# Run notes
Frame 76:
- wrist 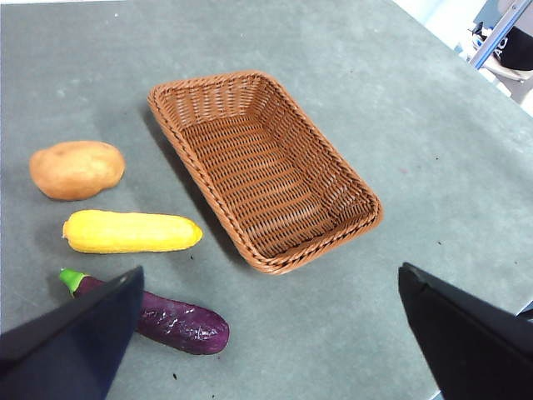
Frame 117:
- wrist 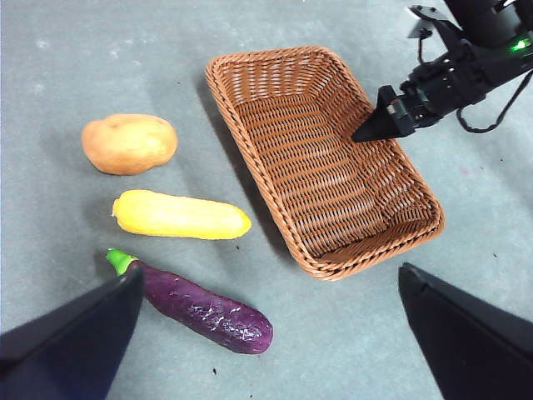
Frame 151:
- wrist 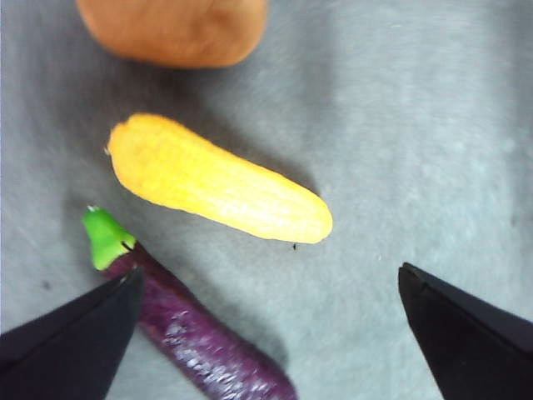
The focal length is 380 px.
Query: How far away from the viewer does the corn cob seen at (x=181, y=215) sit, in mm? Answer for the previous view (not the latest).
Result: 368 millimeters
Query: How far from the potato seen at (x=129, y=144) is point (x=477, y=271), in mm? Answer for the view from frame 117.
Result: 441 millimeters
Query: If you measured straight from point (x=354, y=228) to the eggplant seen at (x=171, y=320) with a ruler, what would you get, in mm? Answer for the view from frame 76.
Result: 219 millimeters
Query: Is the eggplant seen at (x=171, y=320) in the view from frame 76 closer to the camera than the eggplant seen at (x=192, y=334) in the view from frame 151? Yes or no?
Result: no
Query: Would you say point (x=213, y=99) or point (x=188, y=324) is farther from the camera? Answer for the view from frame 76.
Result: point (x=213, y=99)
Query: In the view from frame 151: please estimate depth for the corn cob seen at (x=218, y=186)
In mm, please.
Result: 200 millimeters
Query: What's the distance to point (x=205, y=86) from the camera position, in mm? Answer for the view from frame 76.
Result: 525 millimeters
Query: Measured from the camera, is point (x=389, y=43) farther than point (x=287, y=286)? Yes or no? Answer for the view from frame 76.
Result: yes
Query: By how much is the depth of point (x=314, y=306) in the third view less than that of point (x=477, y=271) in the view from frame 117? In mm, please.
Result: 219 millimeters
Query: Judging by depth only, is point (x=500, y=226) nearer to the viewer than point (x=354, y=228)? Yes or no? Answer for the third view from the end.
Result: no
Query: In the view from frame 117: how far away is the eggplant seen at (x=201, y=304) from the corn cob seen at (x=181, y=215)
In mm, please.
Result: 89 millimeters
